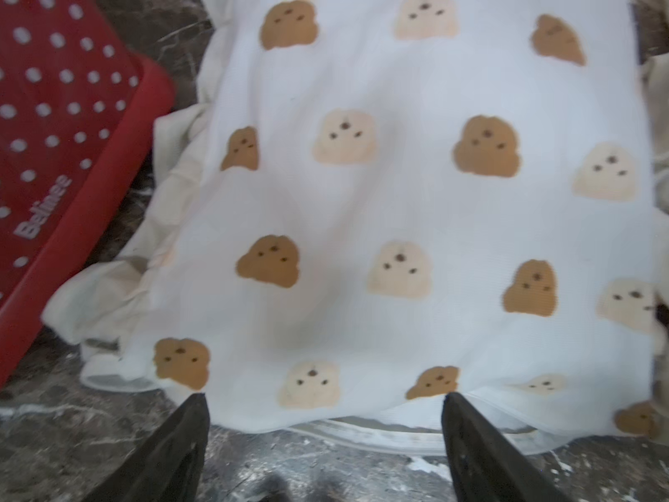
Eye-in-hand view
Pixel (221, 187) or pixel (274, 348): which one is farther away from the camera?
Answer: Pixel (221, 187)
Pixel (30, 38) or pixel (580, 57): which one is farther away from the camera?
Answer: Pixel (580, 57)
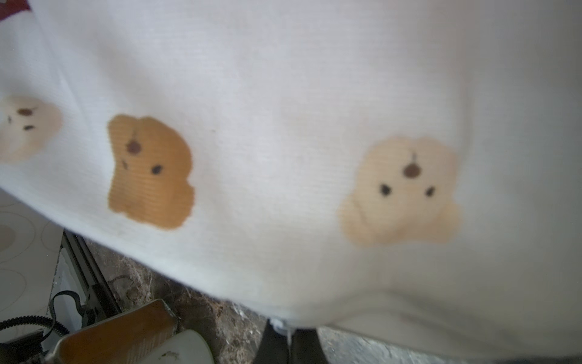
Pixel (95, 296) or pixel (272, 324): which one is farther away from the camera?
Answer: Pixel (95, 296)
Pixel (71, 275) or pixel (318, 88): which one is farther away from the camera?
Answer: Pixel (71, 275)
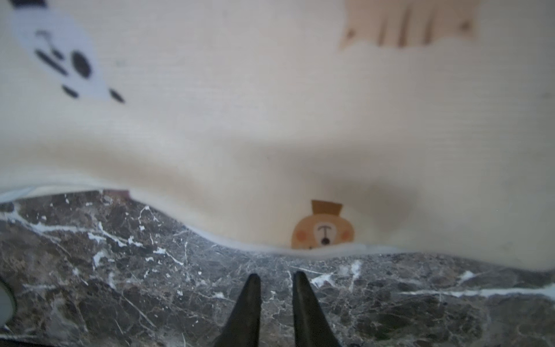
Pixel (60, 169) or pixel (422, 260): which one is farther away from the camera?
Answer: Pixel (422, 260)
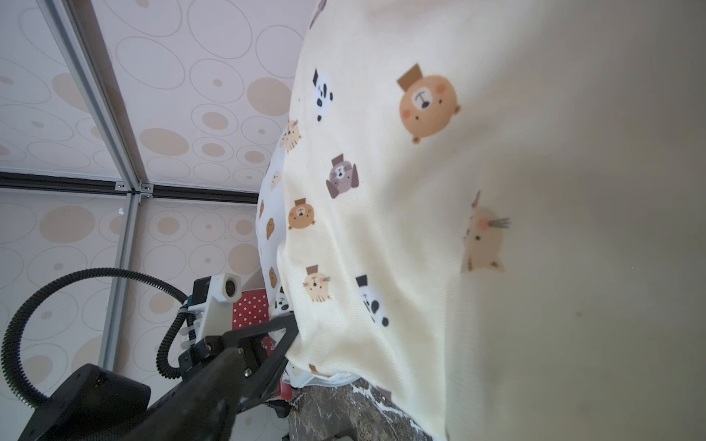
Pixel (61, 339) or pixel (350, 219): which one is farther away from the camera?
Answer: Pixel (61, 339)
